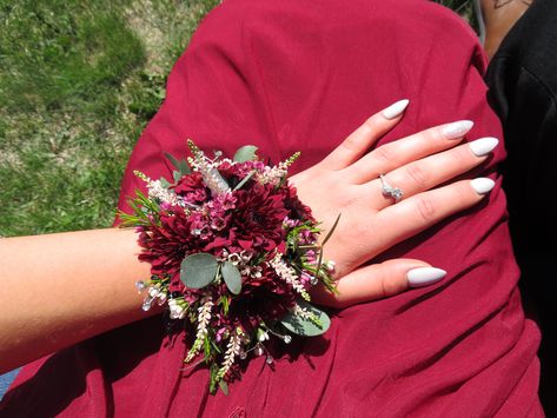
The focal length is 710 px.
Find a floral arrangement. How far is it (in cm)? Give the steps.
Pixel: (230, 256)
Edge pixels: (190, 140), (270, 362)
Size in pixels = sqrt((270 - 190)^2 + (362 - 140)^2) = 236 px
Real size: about 13.5 cm
Depth = focal length * real size / size in pixels = 710 * 13.5 / 236 = 40.6 cm
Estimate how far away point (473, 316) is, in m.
0.425
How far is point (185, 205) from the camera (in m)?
0.406
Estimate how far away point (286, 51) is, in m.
0.474
